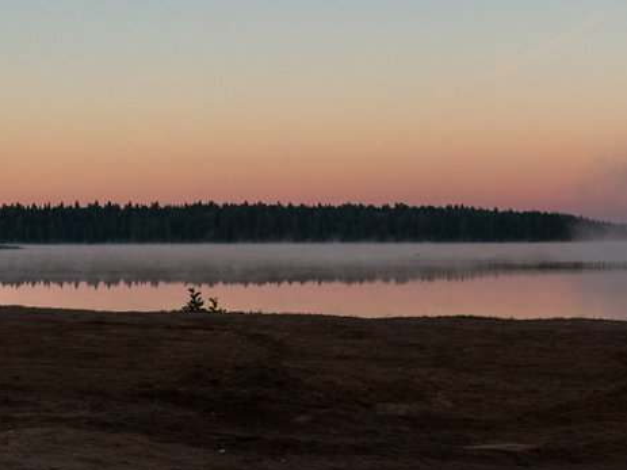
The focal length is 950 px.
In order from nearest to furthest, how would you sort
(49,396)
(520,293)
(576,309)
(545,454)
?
(545,454), (49,396), (576,309), (520,293)

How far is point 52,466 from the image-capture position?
10416 millimetres

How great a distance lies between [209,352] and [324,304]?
93.5 ft

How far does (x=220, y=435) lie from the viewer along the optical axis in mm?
12384

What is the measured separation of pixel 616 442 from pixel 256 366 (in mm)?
5982

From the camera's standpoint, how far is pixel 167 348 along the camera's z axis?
16859 millimetres

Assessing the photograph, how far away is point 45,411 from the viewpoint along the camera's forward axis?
1310 centimetres

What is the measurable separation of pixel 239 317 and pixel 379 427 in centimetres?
836

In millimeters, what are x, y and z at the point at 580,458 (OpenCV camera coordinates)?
(3231, 2697, 11404)

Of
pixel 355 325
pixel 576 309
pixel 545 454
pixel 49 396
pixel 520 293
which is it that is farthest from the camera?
pixel 520 293

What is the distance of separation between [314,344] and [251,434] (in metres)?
5.07

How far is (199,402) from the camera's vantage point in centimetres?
1383

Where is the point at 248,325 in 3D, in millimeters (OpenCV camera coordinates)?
(-1196, 1753, 19407)

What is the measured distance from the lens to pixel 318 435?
12482 mm

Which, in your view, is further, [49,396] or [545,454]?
[49,396]

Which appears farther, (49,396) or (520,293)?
(520,293)

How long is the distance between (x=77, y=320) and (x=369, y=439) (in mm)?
8881

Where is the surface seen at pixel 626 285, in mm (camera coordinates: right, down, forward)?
(19719, 3234, 58315)

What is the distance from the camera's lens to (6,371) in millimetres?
15204

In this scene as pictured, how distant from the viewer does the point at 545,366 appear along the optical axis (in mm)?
16083

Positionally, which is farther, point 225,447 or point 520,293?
point 520,293

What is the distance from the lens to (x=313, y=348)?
56.1ft

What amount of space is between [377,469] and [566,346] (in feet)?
25.2
